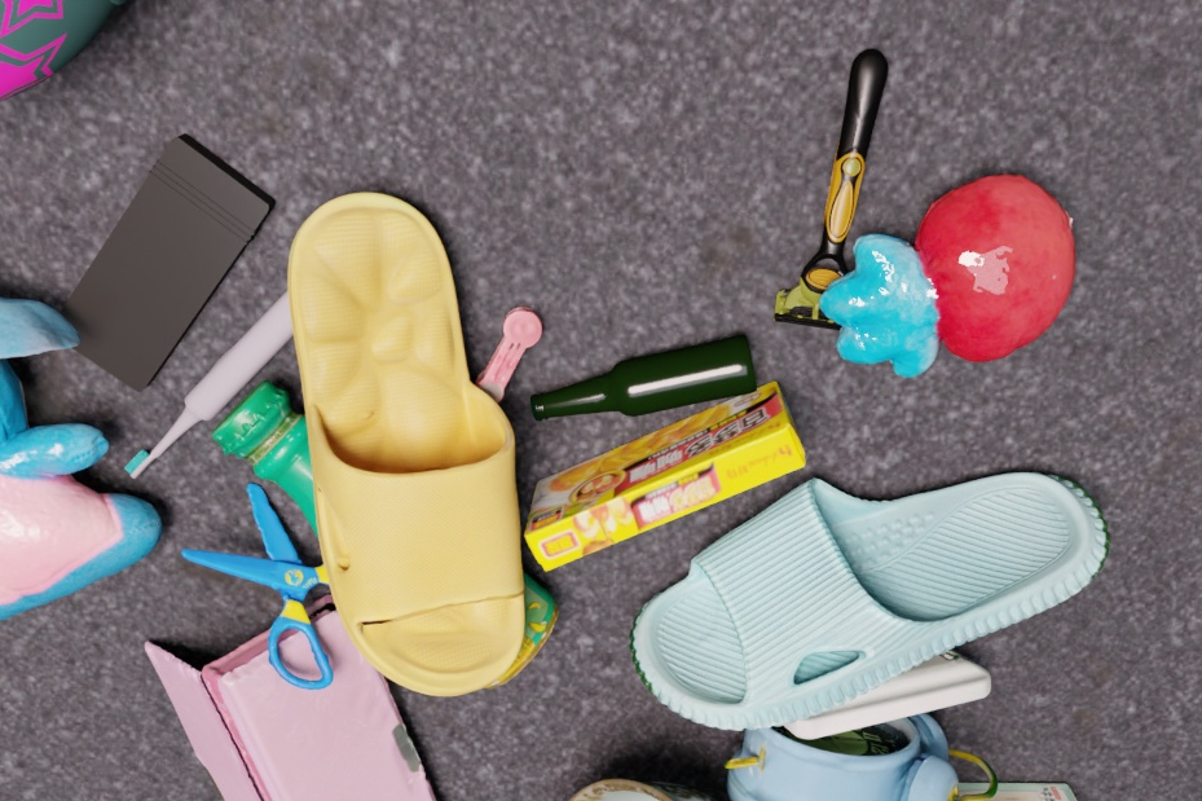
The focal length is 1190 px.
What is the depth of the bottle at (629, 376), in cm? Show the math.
Edges: (530, 408), (752, 359)
Actual size across the view ≈ 12.4 cm
Size in pixels = √((752 − 530)² + (408 − 359)²) = 227 px
Depth = focal length × actual size ÷ size in pixels = 1190 × 12.4 ÷ 227 = 65.0 cm
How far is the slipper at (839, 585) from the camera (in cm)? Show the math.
Edges: (646, 685), (1078, 486)
Actual size across the view ≈ 26.3 cm
Size in pixels = √((1078 − 646)² + (685 − 486)²) = 476 px
Depth = focal length × actual size ÷ size in pixels = 1190 × 26.3 ÷ 476 = 65.8 cm
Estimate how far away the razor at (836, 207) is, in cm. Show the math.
Edges: (859, 54), (804, 326)
Actual size across the view ≈ 14.3 cm
Size in pixels = √((859 − 804)² + (326 − 54)²) = 278 px
Depth = focal length × actual size ÷ size in pixels = 1190 × 14.3 ÷ 278 = 61.2 cm
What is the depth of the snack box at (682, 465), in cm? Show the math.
Edges: (523, 534), (793, 424)
Actual size across the view ≈ 15.9 cm
Size in pixels = √((793 − 523)² + (534 − 424)²) = 292 px
Depth = focal length × actual size ÷ size in pixels = 1190 × 15.9 ÷ 292 = 64.8 cm
